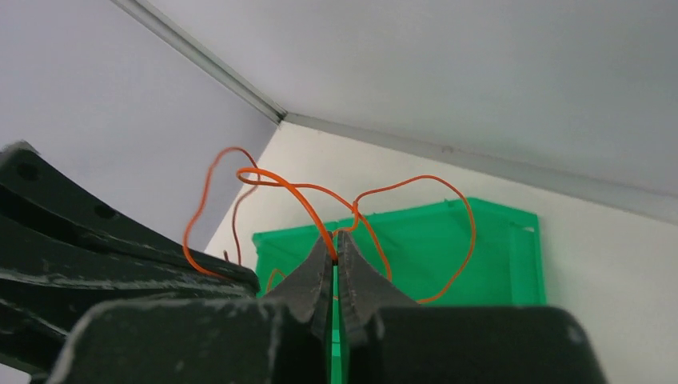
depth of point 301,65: 43.0 centimetres
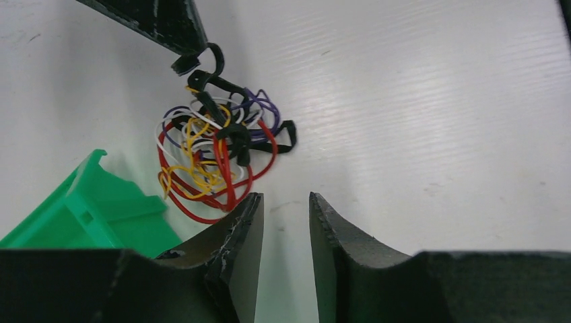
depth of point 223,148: 20.9 centimetres
